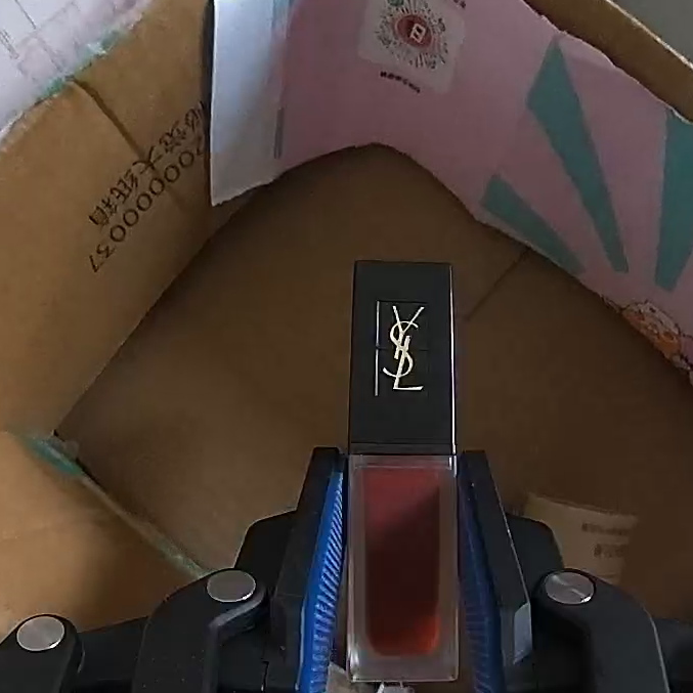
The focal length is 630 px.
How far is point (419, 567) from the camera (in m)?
0.108
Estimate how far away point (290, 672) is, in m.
0.071
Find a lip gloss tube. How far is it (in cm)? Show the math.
Position in the image: (402, 392)
Edges: (348, 472), (455, 471)
Apparent span = √((455 − 348)² + (472 − 471)²) = 107 px
Physical span ≈ 1.9 cm
Depth = focal length × physical span ÷ apparent span = 630 × 1.9 ÷ 107 = 11.2 cm
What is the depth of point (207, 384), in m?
0.193
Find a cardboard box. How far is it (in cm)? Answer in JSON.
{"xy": [175, 360], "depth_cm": 19.5}
